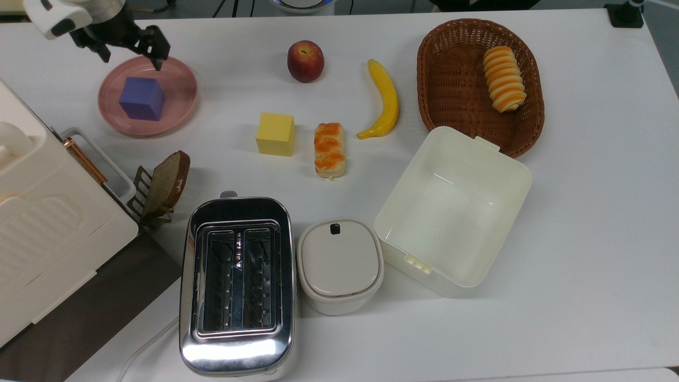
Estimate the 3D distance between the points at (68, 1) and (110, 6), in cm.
5.1
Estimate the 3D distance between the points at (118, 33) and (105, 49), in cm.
13.3
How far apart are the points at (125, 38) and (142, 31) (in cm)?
3.1
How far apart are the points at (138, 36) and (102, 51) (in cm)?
11.0
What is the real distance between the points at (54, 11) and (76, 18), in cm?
2.6
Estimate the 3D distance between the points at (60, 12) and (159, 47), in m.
0.158
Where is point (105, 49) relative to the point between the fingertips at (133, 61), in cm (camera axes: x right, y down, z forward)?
-3.9, -1.6, -1.9
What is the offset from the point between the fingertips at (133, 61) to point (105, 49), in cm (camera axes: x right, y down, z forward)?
-4.0, -1.6, -1.9
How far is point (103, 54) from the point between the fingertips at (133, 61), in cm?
4.8
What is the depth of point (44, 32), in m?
0.629
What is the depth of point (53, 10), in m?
0.625
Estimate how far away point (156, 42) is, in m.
0.748
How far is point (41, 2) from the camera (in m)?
0.629
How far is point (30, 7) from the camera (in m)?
0.630
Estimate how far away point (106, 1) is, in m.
0.638
